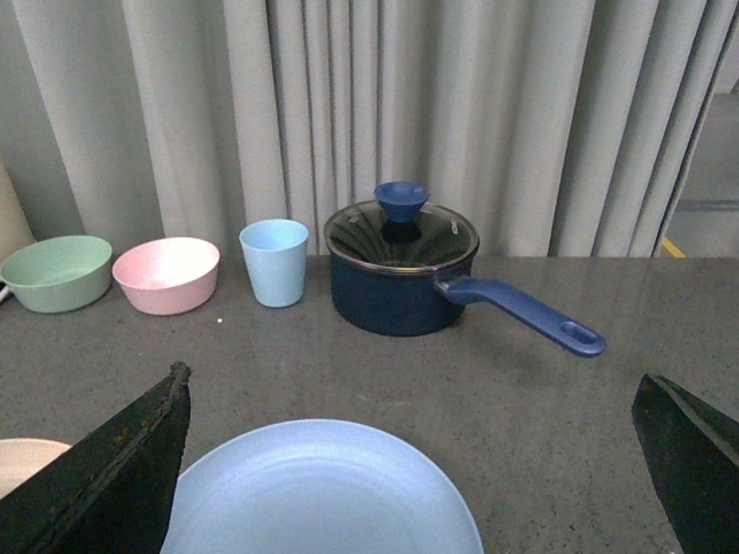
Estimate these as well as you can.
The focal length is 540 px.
Q1. Would you say the spot at pixel (168,213) sits under 400 mm away from the camera? Write 1 for yes and 0 for no.
A1. 0

Q2. what depth is the spot at pixel (439,302) at
Use mm. No need to be exact. Digits only.
A2. 560

Q3. Quick one: depth of the spot at pixel (549,313) in mm? No need to be exact. Digits only.
A3. 443

Q4. quick q: the spot at pixel (467,2) farther from cam than the spot at pixel (360,482)? Write 1 for yes and 0 for no.
A4. 1

